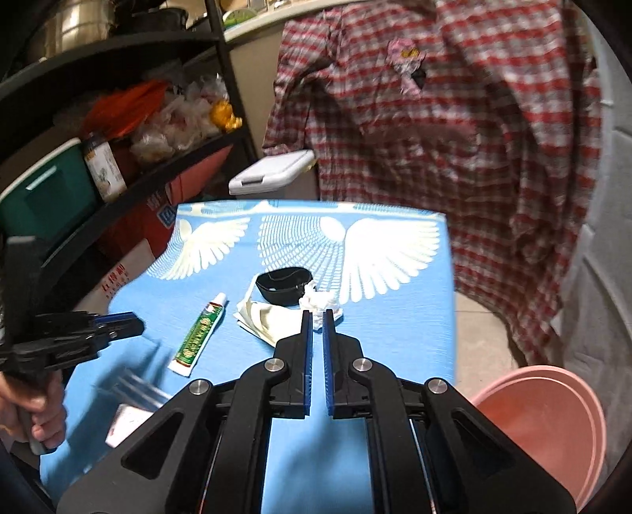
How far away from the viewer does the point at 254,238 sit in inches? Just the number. 14.5
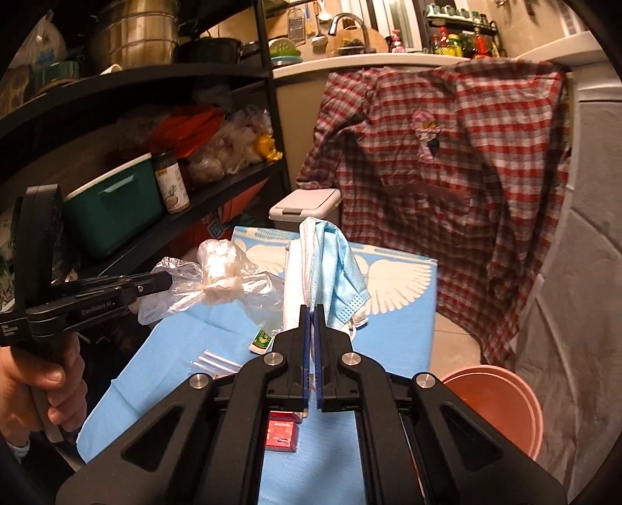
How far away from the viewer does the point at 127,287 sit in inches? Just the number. 5.9
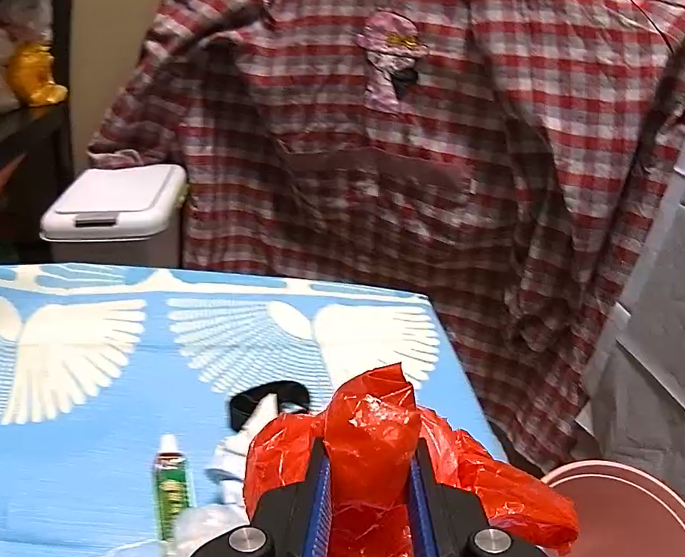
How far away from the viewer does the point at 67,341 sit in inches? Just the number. 14.8
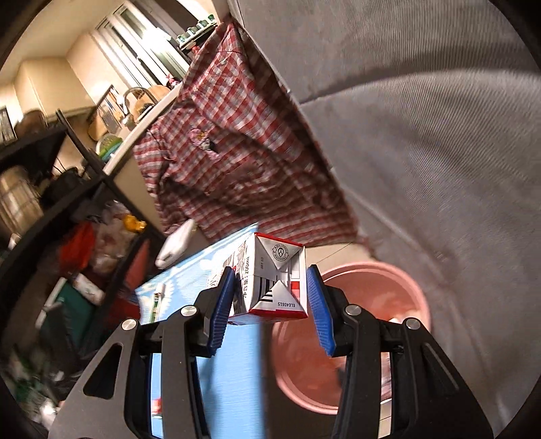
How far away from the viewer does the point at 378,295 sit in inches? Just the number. 13.3
